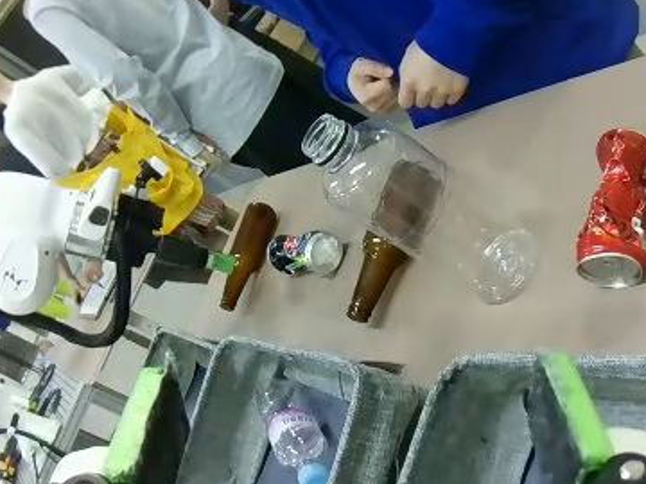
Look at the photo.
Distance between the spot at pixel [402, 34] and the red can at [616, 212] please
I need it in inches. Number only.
15.2
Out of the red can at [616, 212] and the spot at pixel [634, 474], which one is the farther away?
red can at [616, 212]
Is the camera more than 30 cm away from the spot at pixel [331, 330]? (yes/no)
yes
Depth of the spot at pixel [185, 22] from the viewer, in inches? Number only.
54.2
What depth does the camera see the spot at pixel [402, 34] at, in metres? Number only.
0.744
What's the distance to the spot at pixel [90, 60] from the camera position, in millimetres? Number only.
1268
